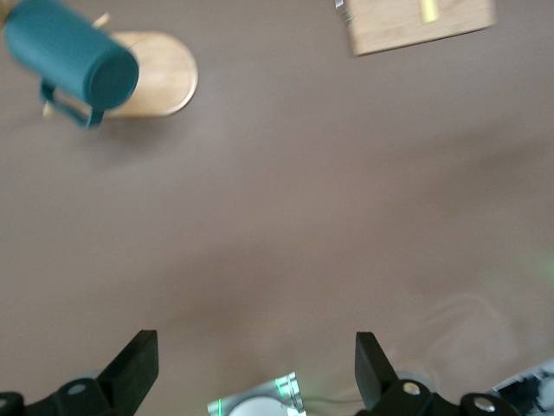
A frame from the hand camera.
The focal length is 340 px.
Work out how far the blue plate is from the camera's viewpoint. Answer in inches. I don't see any blue plate in this image.
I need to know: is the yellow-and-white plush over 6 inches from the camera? No yellow-and-white plush in view, so I can't say.
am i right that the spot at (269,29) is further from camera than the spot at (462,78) No.
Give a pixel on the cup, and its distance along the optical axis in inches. (74,61), 13.3 inches
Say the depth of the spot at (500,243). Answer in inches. Approx. 32.4 inches.
